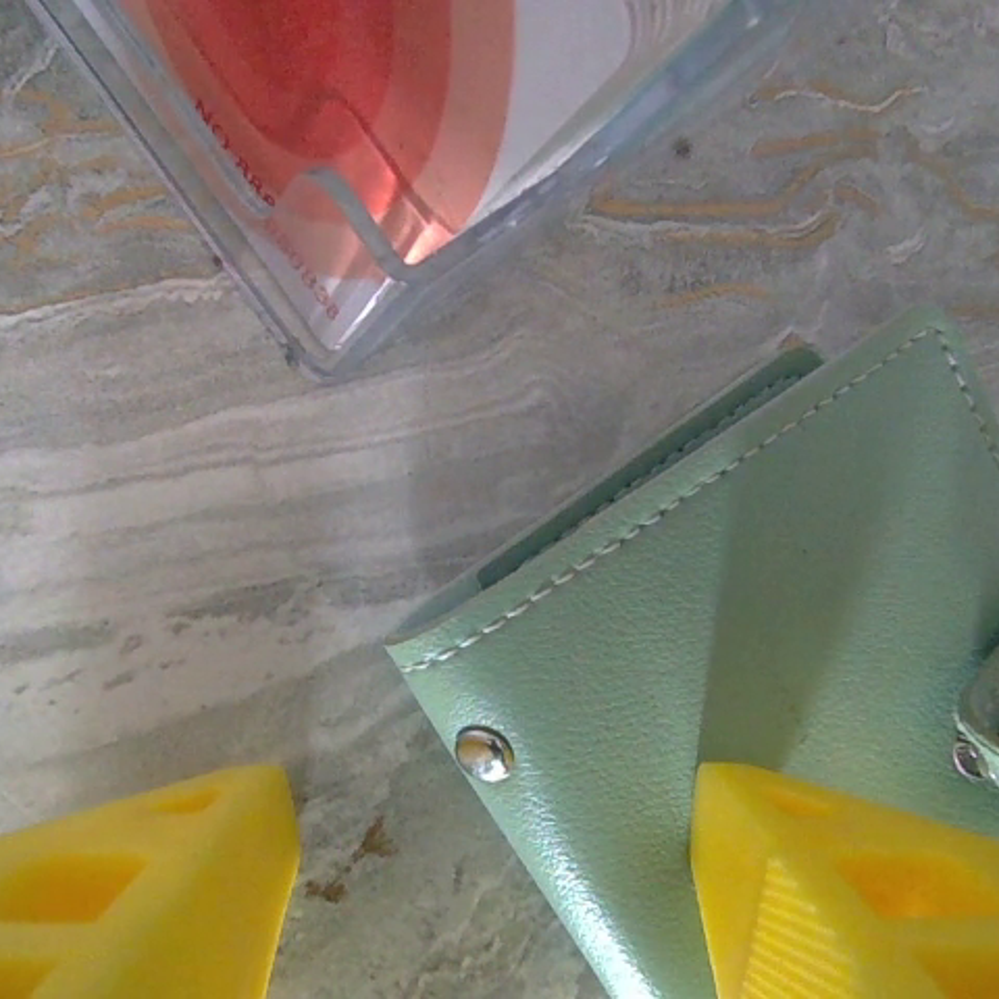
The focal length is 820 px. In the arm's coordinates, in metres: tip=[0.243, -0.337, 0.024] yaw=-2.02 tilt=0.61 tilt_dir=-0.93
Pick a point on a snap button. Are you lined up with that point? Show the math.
Snap button: pixel (481, 752)
Spot straight below the gripper: (487, 808)
Error right in the picture ~ -0.003 m
Error up in the picture ~ 0.008 m
Picture right, in the arm's axes = (cos(yaw), sin(yaw)) = (cos(-2.02), sin(-2.02)) = (-0.434, -0.901)
Picture up, in the arm's axes = (-sin(yaw), cos(yaw)) = (0.901, -0.434)
Move = error right * picture right + error up * picture up = -0.003 * (-0.434, -0.901) + 0.008 * (0.901, -0.434) = (0.009, -0.001) m
Target = tip + move = (0.243, -0.337) + (0.009, -0.001) = (0.252, -0.338) m
Length of the move = sqrt(0.009**2 + (-0.001)**2) = 0.009 m
Lined up (within 0.02 m)? 0.009 < 0.02, so yes
